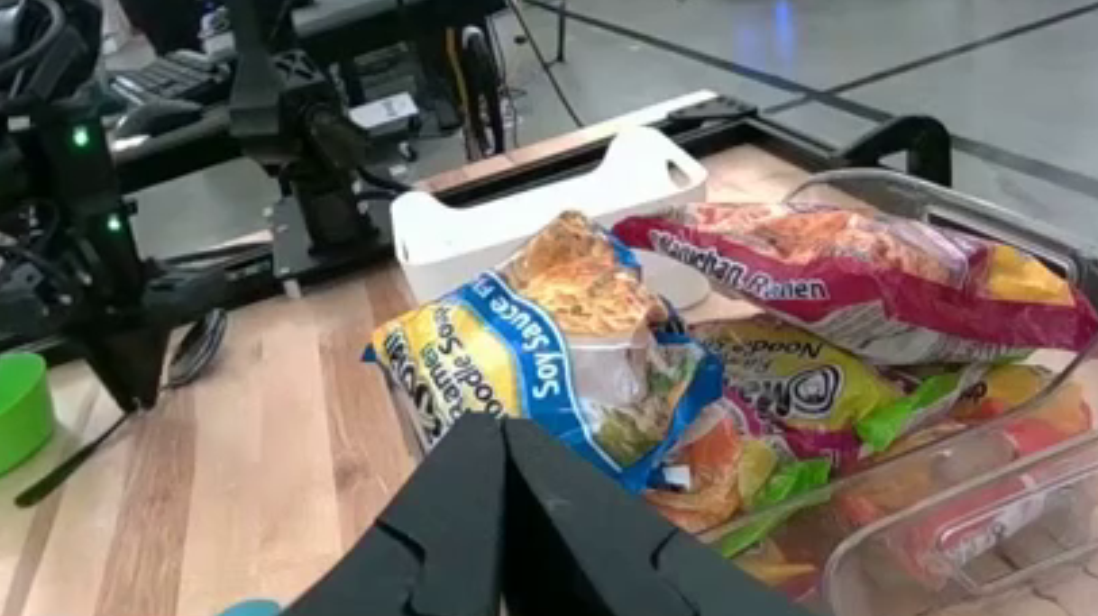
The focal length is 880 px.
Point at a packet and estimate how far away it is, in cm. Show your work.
Pixel: (920, 295)
Edge pixels: (841, 344), (874, 214)
Size in pixels = sqrt((874 - 841)**2 + (344 - 214)**2) = 134 px
True size ~ 4.5 cm
Distance from the camera = focal length * true size / size in pixels = 880 * 4.5 / 134 = 29.6 cm
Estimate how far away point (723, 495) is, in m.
0.289
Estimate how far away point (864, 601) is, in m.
0.324
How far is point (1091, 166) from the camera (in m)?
2.321
